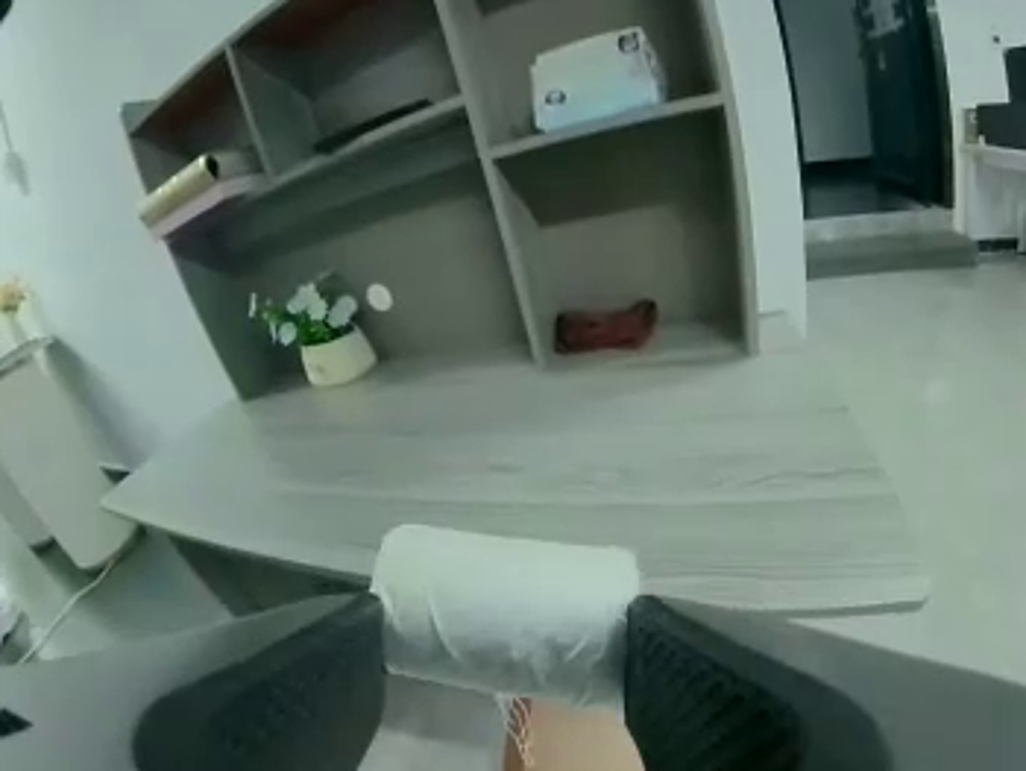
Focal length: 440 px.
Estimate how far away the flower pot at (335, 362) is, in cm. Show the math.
Actual size ≈ 12.0 cm
Opposite edges: (305, 372), (372, 349)
Size in pixels = √((372 - 305)² + (372 - 349)²) = 71 px
Depth = focal length · actual size / size in pixels = 440 · 12.0 / 71 = 74.4 cm
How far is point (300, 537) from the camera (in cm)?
36.3
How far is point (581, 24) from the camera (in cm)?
43.7
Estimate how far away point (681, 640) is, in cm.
7.1
